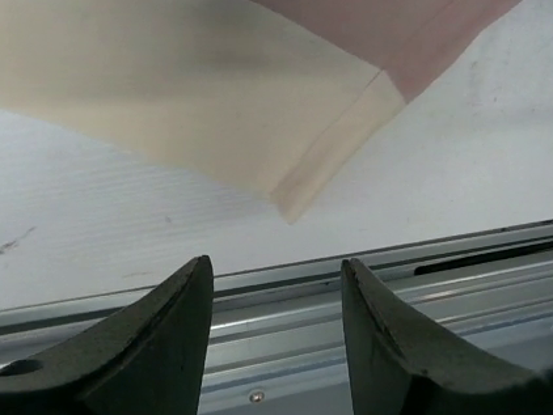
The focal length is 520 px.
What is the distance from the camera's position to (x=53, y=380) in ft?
0.216

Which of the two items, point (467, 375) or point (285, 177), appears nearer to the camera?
point (467, 375)

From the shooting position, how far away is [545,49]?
22.4cm

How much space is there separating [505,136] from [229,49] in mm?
146

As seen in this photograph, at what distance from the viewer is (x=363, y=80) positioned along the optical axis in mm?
212

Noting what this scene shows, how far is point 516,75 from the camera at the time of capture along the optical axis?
22.9 cm

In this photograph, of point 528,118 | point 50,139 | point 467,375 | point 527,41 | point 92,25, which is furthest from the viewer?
point 528,118

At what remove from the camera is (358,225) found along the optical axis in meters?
0.266

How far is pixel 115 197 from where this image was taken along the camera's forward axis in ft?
0.721

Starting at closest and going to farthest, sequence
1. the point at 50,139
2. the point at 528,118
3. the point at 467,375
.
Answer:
the point at 467,375
the point at 50,139
the point at 528,118

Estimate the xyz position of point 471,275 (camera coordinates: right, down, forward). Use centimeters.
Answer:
(12.4, 4.3, 32.4)

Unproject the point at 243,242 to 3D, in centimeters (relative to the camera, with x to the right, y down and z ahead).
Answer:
(-1.6, 1.7, 25.5)

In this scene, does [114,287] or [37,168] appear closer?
[37,168]

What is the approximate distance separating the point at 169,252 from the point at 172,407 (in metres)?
0.149

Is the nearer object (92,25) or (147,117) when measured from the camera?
(92,25)

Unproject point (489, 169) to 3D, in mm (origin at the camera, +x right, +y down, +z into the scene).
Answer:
(111, -20, 264)

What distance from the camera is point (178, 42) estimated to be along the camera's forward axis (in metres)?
0.185

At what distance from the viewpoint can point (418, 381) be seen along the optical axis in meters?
0.061

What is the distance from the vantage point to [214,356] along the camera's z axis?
308 millimetres

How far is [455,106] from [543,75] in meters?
0.045

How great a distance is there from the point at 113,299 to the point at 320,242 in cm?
10.7

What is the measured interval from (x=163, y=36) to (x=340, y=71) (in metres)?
0.070

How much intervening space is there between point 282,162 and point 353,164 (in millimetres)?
35
